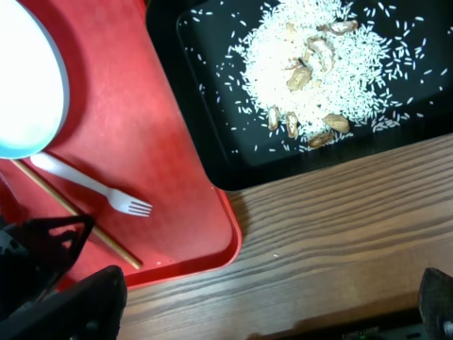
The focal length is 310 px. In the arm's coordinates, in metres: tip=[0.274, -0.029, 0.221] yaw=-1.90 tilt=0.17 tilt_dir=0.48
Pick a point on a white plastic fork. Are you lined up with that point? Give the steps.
White plastic fork: at (125, 203)
Spot straight below the gripper: (301, 135)
Offset right in the image: about -0.206 m
Offset up in the image: about -0.089 m
Image right, in the arm's axes = (cos(yaw), sin(yaw)) = (cos(-1.90), sin(-1.90)) = (-0.323, -0.946)
Image up, in the arm's axes = (-sin(yaw), cos(yaw)) = (0.946, -0.323)
Move = offset right * image right + offset up * image up = -0.206 * (-0.323, -0.946) + (-0.089) * (0.946, -0.323) = (-0.018, 0.224) m
New position = tip + move = (0.274, -0.029) + (-0.018, 0.224) = (0.256, 0.195) m
Length of the move = sqrt((-0.018)^2 + 0.224^2) = 0.225 m
Lined up (within 0.02 m)? 0.225 >= 0.02, so no
